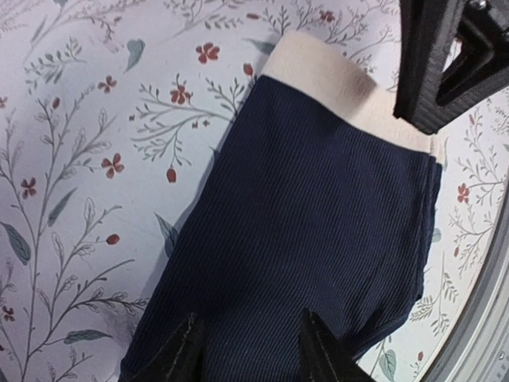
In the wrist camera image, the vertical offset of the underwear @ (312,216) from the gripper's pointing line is 0.6 cm up.
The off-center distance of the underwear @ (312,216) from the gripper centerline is 3.4 cm to the right.
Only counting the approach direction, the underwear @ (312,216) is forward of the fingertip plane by 6.8 cm.
